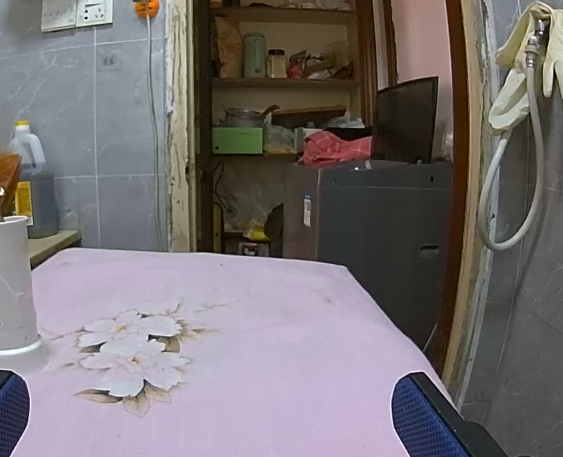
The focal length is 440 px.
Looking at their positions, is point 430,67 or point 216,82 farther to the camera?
point 216,82

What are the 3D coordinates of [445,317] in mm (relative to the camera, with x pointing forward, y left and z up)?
(1120, -457, -234)

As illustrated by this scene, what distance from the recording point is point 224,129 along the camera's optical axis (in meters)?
1.996

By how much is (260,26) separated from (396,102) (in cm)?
93.6

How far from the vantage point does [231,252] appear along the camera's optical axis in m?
2.044

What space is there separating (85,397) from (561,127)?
3.219ft

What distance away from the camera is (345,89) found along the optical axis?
7.092ft

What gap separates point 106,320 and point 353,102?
1969 mm

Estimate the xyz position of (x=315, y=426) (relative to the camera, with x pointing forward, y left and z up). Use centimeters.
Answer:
(27.1, -2.6, -13.1)

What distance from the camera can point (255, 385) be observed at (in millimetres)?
321

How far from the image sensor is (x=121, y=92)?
33.55 inches

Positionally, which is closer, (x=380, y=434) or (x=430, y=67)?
(x=380, y=434)

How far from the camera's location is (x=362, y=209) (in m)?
1.319

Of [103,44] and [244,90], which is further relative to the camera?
[244,90]

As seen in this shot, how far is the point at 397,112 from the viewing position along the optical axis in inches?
62.13

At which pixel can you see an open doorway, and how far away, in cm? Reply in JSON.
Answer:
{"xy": [316, 95], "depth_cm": 215.5}

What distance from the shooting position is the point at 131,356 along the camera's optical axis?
347 mm

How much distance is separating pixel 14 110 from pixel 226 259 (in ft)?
2.051
